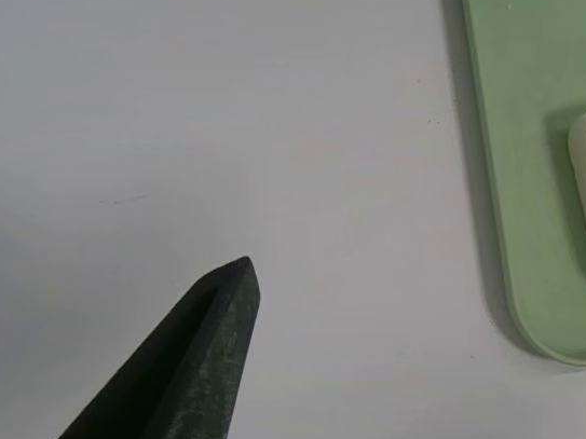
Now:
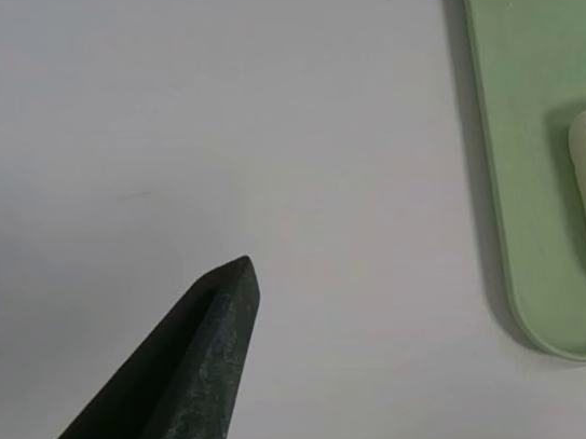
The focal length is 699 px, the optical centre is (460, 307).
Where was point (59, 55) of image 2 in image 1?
[58, 57]
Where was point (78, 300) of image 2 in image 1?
[77, 303]
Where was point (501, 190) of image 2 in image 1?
[501, 193]
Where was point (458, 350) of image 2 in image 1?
[457, 353]
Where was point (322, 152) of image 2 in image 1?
[321, 155]
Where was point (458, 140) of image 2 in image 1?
[457, 143]
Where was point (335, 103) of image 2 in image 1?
[334, 105]
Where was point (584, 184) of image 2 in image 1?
[584, 187]
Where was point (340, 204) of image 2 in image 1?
[339, 207]
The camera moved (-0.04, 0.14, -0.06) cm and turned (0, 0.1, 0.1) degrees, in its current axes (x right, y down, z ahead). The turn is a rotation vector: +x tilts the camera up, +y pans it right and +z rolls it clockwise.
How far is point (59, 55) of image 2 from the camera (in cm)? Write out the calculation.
Same point in image 1: (58, 57)
Lens distortion: small
Corrected for the turn = (58, 57) rotated by (0, -0.1, -0.1) degrees = (56, 57)
Parallax in x = 56 - 59 = -3 px, too small to triangulate
Depth by eye: about 27.0 cm
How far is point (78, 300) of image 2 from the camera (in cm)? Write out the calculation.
Same point in image 1: (77, 303)
Lens distortion: small
Corrected for the turn = (77, 303) rotated by (0, -0.1, -0.1) degrees = (75, 304)
Parallax in y = 304 - 300 = 4 px, too small to triangulate
Depth by eye: about 26.4 cm
